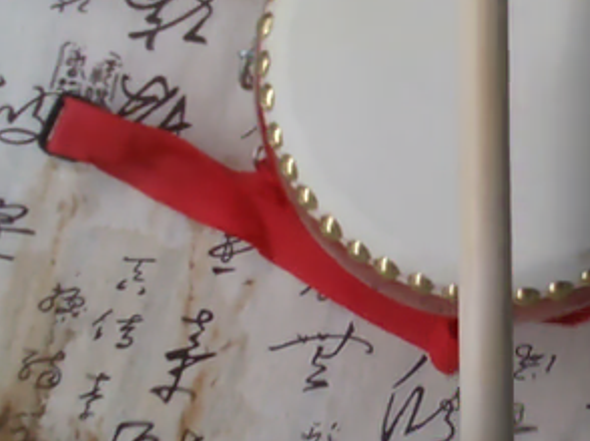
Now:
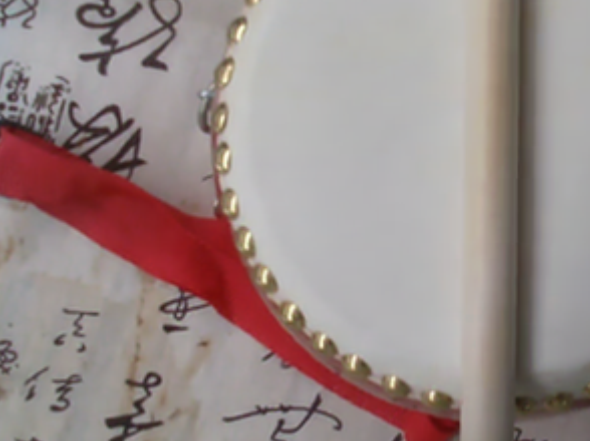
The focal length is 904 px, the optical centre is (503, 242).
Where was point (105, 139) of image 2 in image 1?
[154, 106]
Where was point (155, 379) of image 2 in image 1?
[207, 316]
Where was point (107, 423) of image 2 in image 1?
[167, 357]
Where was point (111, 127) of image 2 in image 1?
[159, 95]
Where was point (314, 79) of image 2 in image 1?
[340, 24]
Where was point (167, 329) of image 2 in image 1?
[216, 271]
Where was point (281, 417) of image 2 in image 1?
[320, 345]
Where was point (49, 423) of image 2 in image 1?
[115, 359]
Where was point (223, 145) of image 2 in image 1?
[266, 86]
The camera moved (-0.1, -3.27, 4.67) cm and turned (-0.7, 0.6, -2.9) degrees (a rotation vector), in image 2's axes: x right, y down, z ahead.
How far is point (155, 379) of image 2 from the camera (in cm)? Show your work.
Match in image 1: (207, 316)
Lens distortion: small
Without the rotation = (207, 316) rotated by (0.7, -0.6, 2.9) degrees = (194, 290)
Parallax in y = 290 − 379 = -89 px
Pixels from centre = 290 − 242 = 48 px
Depth = (focal length × move down − pixels from centre × move ahead) ÷ parallax = (904 × (-3.27) − 48 × 4.67) ÷ (-89) = (-2956.08 − 224.16) ÷ (-89) = -3180.24 ÷ (-89) = 35.7 cm
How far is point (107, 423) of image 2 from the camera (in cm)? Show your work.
Match in image 1: (167, 357)
Lens distortion: small
Without the rotation = (167, 357) rotated by (0.7, -0.6, 2.9) degrees = (152, 329)
Parallax in y = 329 − 423 = -94 px
Pixels from centre = 329 − 242 = 87 px
Depth = (focal length × move down − pixels from centre × move ahead) ÷ parallax = (904 × (-3.27) − 87 × 4.67) ÷ (-94) = (-2956.08 − 406.29) ÷ (-94) = -3362.37 ÷ (-94) = 35.8 cm
